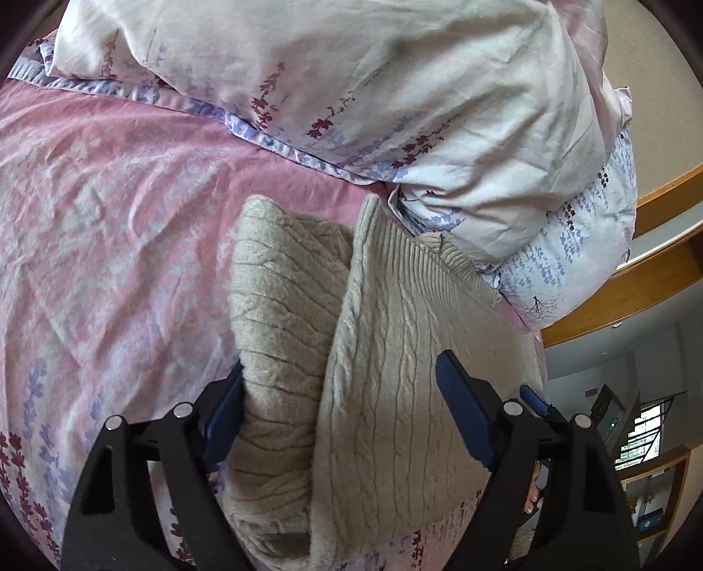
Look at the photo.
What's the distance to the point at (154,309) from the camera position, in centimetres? 9.3 cm
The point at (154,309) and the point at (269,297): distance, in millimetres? 52 mm
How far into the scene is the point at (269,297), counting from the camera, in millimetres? 107 mm
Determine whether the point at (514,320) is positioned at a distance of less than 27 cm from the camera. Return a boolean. false
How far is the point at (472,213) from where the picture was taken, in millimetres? 212 mm
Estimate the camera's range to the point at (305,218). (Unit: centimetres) 15.2 cm
